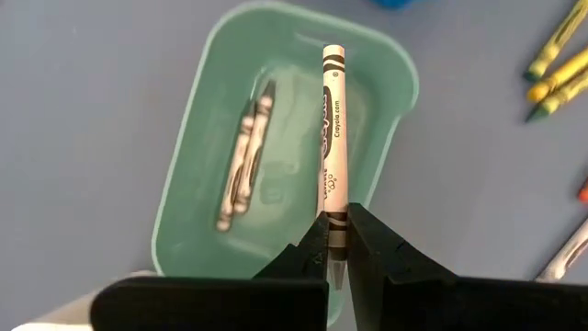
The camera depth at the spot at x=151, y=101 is 20.8 cm.
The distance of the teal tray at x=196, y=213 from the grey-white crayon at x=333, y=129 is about 11.6 cm.
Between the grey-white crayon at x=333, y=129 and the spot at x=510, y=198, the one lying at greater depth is the spot at x=510, y=198.
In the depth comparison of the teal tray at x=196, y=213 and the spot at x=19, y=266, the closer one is the teal tray at x=196, y=213.
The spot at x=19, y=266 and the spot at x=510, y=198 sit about 36.0 cm from each other.
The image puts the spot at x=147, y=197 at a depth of 21.4 cm.
